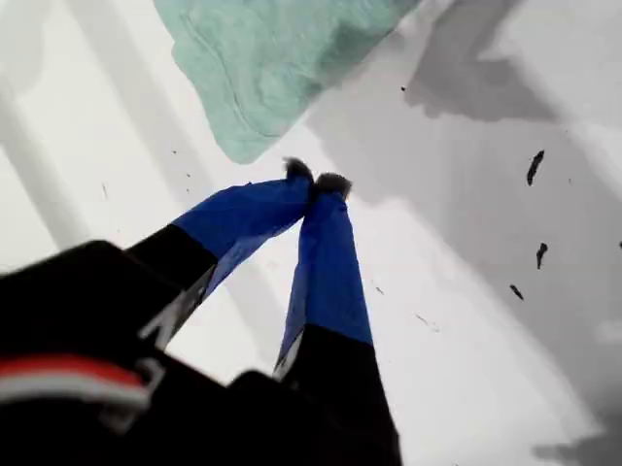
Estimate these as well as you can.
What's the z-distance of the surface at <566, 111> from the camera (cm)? 15.2 centimeters
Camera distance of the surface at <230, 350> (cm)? 34.3 centimeters
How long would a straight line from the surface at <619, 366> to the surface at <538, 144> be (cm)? 9.4 centimeters
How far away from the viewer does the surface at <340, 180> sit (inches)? 8.6 inches
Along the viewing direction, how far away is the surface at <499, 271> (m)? 0.194 meters
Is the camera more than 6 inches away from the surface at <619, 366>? yep
